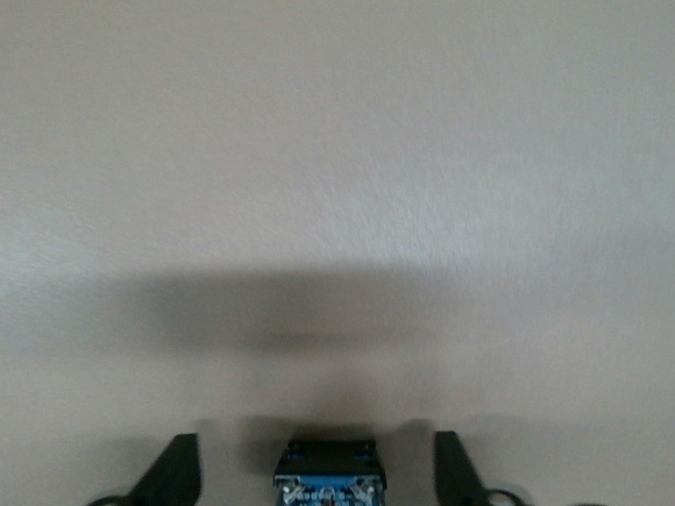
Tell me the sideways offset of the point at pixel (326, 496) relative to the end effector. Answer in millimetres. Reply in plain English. The side offset from the fingertips to the point at pixel (326, 496) works out to 5mm right.
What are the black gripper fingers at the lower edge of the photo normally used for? Grasping and holding objects
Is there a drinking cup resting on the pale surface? No, there is not.
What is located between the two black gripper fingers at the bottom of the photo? A black and blue electronic-looking component
